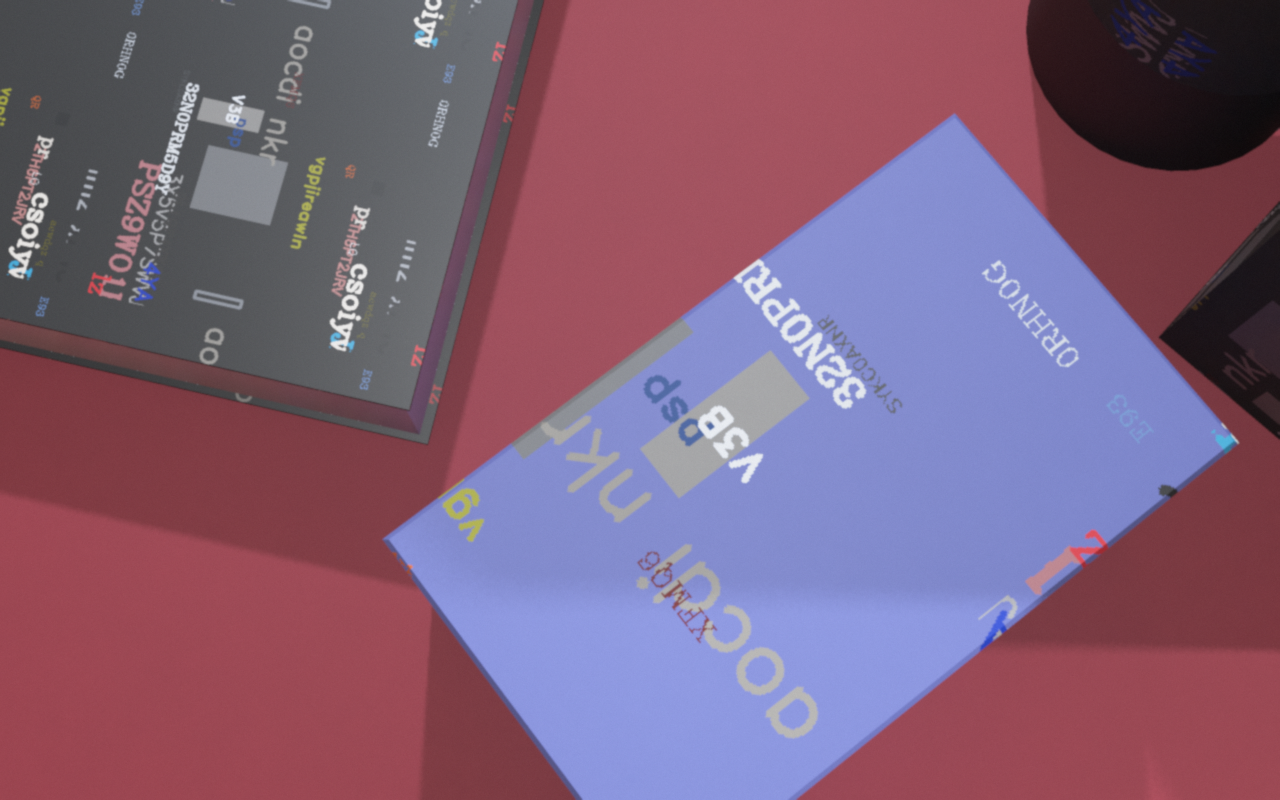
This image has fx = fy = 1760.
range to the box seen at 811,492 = 274 mm
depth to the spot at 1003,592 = 271 mm
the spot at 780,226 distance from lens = 361 mm
